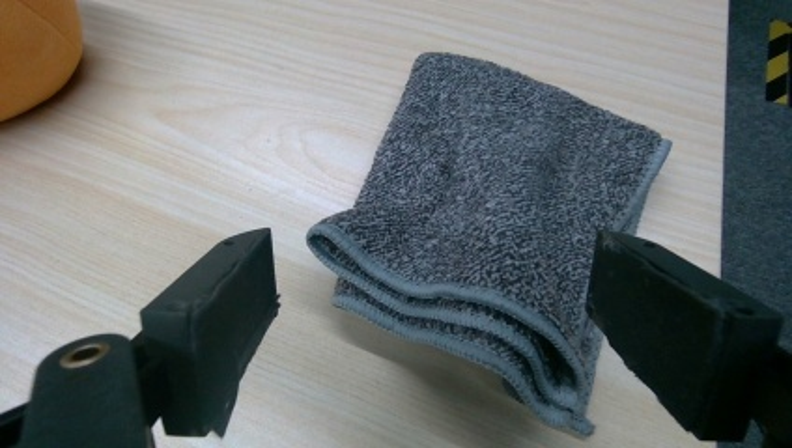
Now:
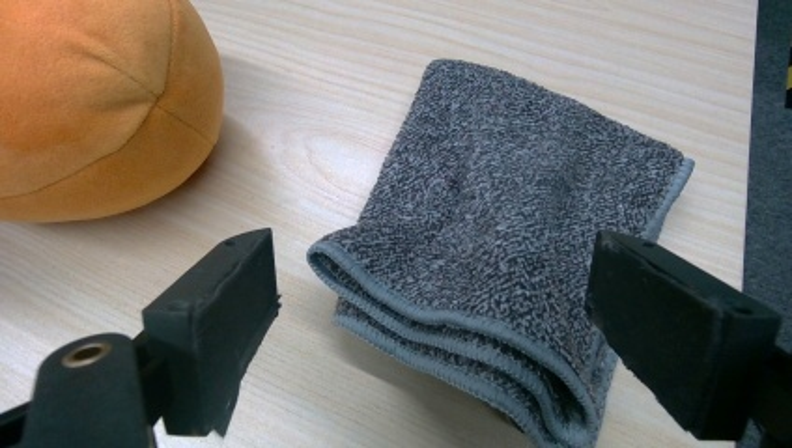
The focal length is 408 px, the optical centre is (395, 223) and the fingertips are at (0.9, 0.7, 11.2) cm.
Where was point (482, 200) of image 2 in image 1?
[472, 182]
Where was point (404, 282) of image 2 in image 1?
[400, 261]
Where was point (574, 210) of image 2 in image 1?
[560, 190]
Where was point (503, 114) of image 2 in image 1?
[489, 101]
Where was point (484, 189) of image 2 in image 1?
[473, 171]
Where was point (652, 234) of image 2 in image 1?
[635, 211]
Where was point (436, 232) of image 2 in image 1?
[429, 214]
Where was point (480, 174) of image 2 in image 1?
[470, 157]
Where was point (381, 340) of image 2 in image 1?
[380, 317]
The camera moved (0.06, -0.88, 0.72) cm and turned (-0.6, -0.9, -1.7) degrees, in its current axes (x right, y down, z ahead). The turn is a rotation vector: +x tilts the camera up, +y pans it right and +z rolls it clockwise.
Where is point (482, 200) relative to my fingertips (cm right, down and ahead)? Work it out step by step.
In image 1: (472, 182)
Lens distortion: small
Corrected for the turn = (472, 182) rotated by (0.6, 0.9, 1.7) degrees = (480, 180)
Parallax in y = 180 - 200 = -20 px
Pixels from centre = 180 - 223 = -43 px
Depth = (focal length * move down - pixels from centre * move ahead) / parallax = (408 * (-0.88) - (-43) * 0.72) / (-20) = (-359.04 - (-30.96)) / (-20) = -328.08 / (-20) = 16.4 cm
Right of the camera = (x - centre x) * depth / focal length = (482 - 395) * 16.4 / 408 = 3.5 cm
Down from the camera = (y - centre y) * depth / focal length = (200 - 223) * 16.4 / 408 = -0.9 cm
Offset = (right, down, depth) - fingertips = (3.5, -0.9, 16.4) - (0.9, 0.7, 11.2) = (2.6, -1.6, 5.2) cm
Would closing now pinch that exact spot? no
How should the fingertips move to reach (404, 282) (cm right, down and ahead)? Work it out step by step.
In image 1: (400, 261)
Lens distortion: small
Corrected for the turn = (400, 261) rotated by (0.6, 0.9, 1.7) degrees = (405, 257)
Parallax in y = 257 - 282 = -25 px
Pixels from centre = 257 - 223 = 34 px
Depth = (focal length * move down - pixels from centre * move ahead) / parallax = (408 * (-0.88) - 34 * 0.72) / (-25) = (-359.04 - 24.48) / (-25) = -383.52 / (-25) = 15.3 cm
Right of the camera = (x - centre x) * depth / focal length = (404 - 395) * 15.3 / 408 = 0.3 cm
Down from the camera = (y - centre y) * depth / focal length = (282 - 223) * 15.3 / 408 = 2.2 cm
Offset = (right, down, depth) - fingertips = (0.3, 2.2, 15.3) - (0.9, 0.7, 11.2) = (-0.6, 1.5, 4.1) cm
Would closing now pinch that exact spot? no
